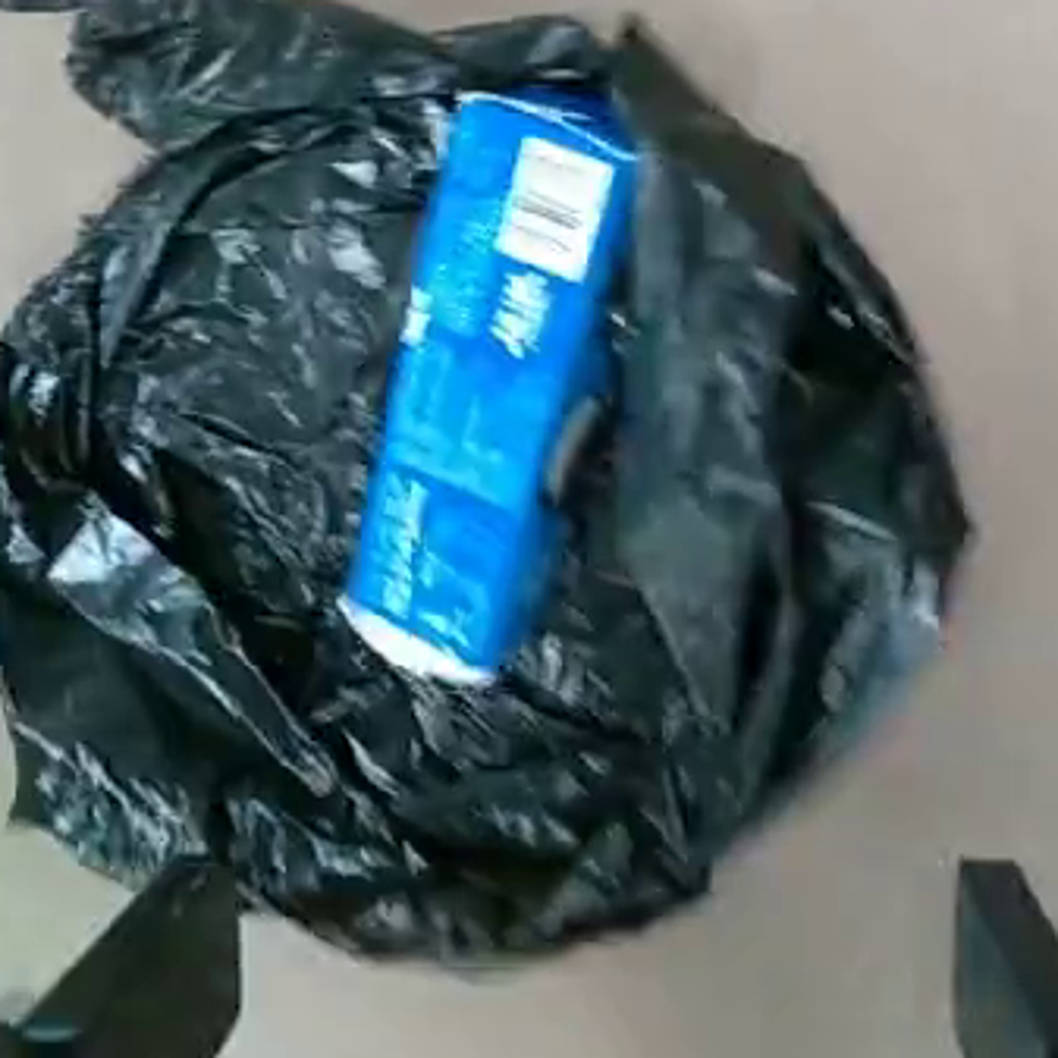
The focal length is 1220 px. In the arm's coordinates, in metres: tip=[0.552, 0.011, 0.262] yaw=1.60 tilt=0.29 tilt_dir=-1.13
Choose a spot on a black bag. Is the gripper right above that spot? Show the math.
Black bag: at (183, 394)
Going straight down, the gripper lands at: (851, 475)
Gap right in the image ≈ -0.259 m
Gap up in the image ≈ 0.010 m
Image right, in the arm's axes = (cos(yaw), sin(yaw)) = (cos(1.60), sin(1.60)) = (-0.029, 1.000)
Image up, in the arm's axes = (-sin(yaw), cos(yaw)) = (-1.000, -0.029)
Move = gap right × image right + gap up × image up = -0.259 × (-0.029, 1.000) + 0.010 × (-1.000, -0.029) = (-0.002, -0.259) m
Goal = tip + move = (0.552, 0.011) + (-0.002, -0.259) = (0.550, -0.248) m
Length of the move = √((-0.002)² + (-0.259)²) = 0.259 m
Lined up (within 0.02 m)? 0.259 ≥ 0.02, so no
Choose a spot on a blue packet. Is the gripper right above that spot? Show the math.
Blue packet: at (497, 372)
Going straight down, the gripper lands at: (851, 475)
Gap right in the image ≈ -0.102 m
Gap up in the image ≈ 0.032 m
Image right, in the arm's axes = (cos(yaw), sin(yaw)) = (cos(1.60), sin(1.60)) = (-0.029, 1.000)
Image up, in the arm's axes = (-sin(yaw), cos(yaw)) = (-1.000, -0.029)
Move = gap right × image right + gap up × image up = -0.102 × (-0.029, 1.000) + 0.032 × (-1.000, -0.029) = (-0.029, -0.103) m
Goal = tip + move = (0.552, 0.011) + (-0.029, -0.103) = (0.523, -0.092) m
Length of the move = √((-0.029)² + (-0.103)²) = 0.107 m
Lined up (within 0.02 m)? 0.107 ≥ 0.02, so no
